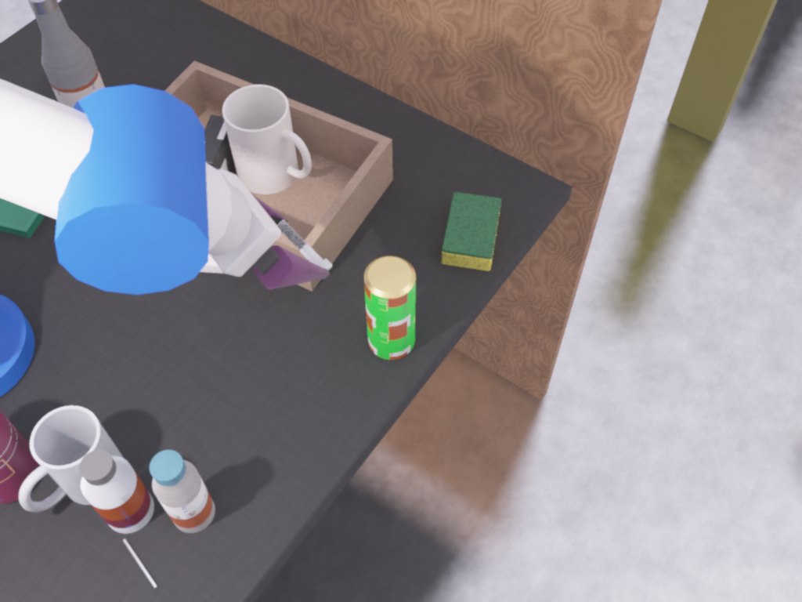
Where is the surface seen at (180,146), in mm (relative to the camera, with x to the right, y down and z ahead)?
(-164, -114, 643)

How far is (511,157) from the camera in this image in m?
1.153

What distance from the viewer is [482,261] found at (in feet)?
3.398

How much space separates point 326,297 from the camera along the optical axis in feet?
3.383

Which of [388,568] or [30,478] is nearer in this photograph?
[30,478]

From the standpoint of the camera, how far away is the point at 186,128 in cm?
65.9

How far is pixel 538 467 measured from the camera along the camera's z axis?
68.00 inches

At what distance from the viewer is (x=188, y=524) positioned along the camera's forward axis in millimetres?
852

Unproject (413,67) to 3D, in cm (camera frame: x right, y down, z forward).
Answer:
(2.0, -35.3, 131.2)

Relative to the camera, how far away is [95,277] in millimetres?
648

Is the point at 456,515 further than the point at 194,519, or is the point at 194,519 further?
the point at 456,515

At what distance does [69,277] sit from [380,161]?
403 mm

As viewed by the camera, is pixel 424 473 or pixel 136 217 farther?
pixel 424 473

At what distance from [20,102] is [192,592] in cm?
48.5

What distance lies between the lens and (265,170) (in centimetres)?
107.9

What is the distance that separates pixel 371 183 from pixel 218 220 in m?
0.395

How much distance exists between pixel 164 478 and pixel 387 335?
0.281m

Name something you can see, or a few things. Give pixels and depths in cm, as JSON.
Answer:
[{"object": "sponge", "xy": [471, 231], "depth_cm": 104.6}]
